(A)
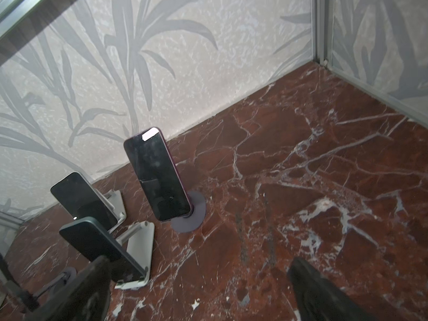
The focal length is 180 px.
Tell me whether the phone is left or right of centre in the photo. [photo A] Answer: left
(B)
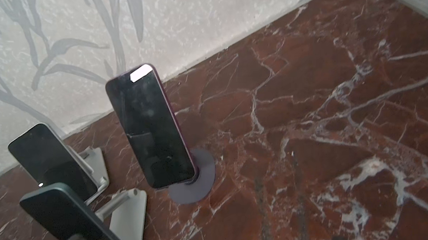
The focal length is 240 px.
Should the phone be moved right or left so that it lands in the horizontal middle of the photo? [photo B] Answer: right
